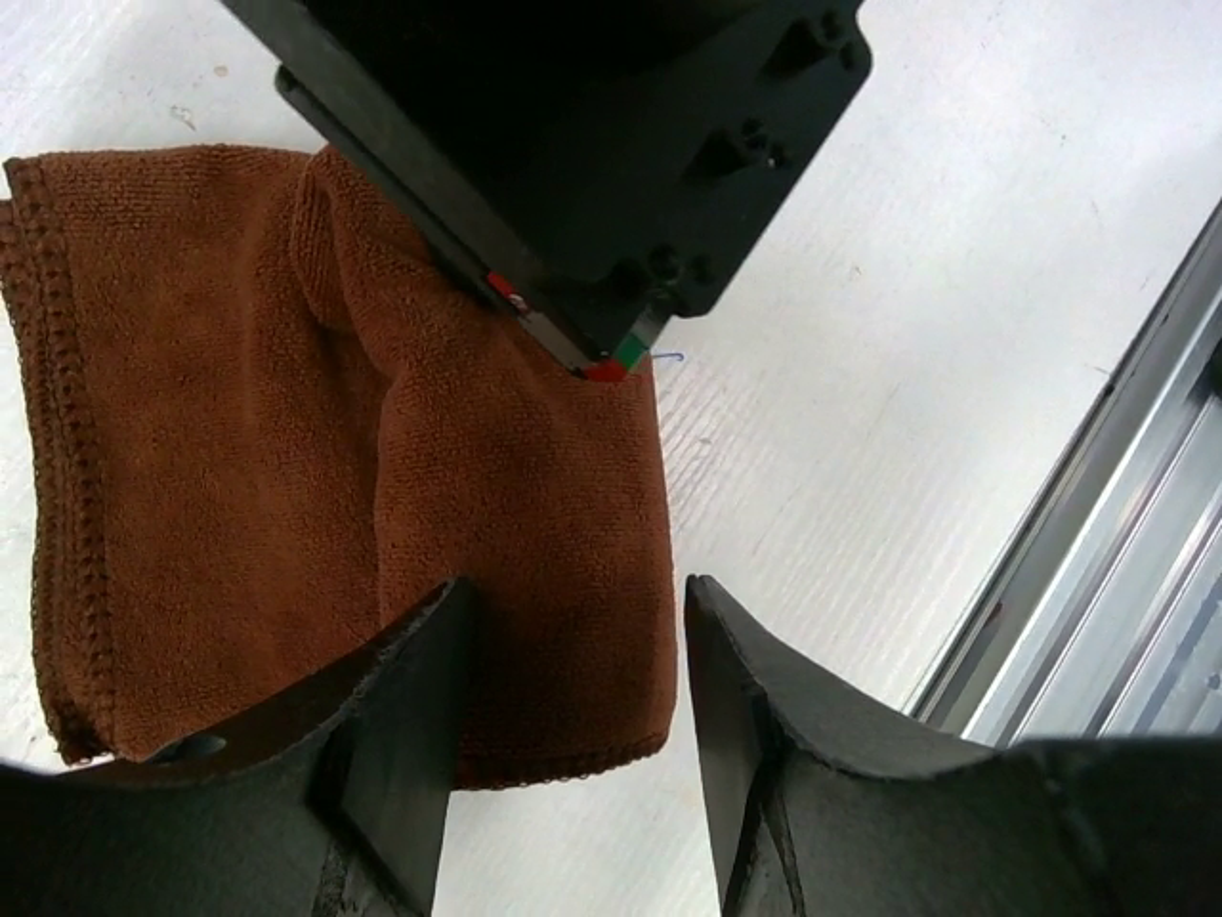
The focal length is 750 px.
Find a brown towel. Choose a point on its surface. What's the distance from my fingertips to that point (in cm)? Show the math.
Where the fingertips would meet: at (582, 588), depth ≈ 14.8 cm
Brown towel: at (291, 434), depth ≈ 16.6 cm
Ahead = object depth − fingertip depth = 16.6 − 14.8 = 1.8 cm
Right of the fingertips ≈ -6.6 cm
Down from the fingertips ≈ -3.1 cm
Total distance = √(ahead² + right² + down²) = √(1.8² + (-6.6)² + (-3.1)²) = 7.5 cm
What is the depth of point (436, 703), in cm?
11.2
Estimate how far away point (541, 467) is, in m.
0.15
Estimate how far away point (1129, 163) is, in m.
0.25
